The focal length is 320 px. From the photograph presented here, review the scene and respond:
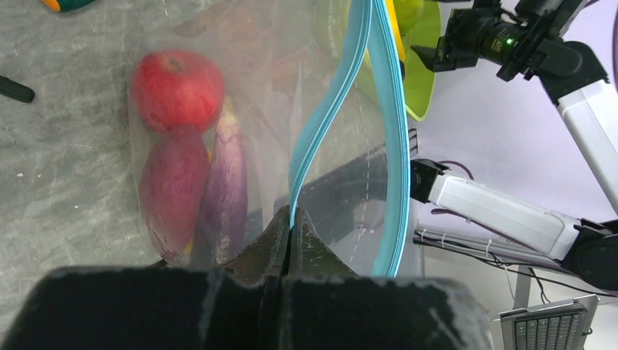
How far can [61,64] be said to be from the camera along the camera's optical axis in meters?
0.25

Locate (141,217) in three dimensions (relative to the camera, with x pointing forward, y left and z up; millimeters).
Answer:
(304, 162, -39)

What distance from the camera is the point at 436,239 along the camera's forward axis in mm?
846

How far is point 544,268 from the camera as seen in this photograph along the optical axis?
72.7 cm

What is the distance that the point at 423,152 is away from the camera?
826 millimetres

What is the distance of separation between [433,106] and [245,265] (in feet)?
2.58

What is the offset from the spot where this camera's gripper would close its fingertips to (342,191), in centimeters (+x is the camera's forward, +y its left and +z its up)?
(40.5, -6.6, -0.8)

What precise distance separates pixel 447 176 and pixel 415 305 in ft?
1.70

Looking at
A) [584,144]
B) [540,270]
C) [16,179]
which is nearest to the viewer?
[16,179]

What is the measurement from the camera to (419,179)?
1.724 feet

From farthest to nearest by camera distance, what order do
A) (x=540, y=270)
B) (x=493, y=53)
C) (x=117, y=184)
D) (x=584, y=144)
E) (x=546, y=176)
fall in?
(x=540, y=270)
(x=546, y=176)
(x=493, y=53)
(x=584, y=144)
(x=117, y=184)

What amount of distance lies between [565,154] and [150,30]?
75.8 centimetres

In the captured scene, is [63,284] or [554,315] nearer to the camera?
[63,284]

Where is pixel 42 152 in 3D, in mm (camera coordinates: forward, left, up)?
(242, 207, 19)

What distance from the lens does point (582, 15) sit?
554 mm

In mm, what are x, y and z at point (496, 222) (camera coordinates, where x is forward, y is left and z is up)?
(467, -282, -67)

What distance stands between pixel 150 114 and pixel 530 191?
764 millimetres

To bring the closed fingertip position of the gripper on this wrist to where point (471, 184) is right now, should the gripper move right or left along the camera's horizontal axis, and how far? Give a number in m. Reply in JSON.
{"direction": "right", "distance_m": 0.262}

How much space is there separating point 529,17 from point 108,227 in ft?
1.84

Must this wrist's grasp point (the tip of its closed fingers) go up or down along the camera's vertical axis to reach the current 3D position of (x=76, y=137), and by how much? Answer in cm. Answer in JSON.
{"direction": "up", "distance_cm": 5.0}

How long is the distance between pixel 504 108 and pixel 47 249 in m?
0.79

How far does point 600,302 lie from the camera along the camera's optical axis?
682 millimetres

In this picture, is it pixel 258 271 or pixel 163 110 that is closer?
pixel 258 271

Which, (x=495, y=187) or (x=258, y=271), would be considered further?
(x=495, y=187)

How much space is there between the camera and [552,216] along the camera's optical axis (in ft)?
1.41

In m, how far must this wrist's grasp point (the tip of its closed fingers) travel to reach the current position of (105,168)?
0.22

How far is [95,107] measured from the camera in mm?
267
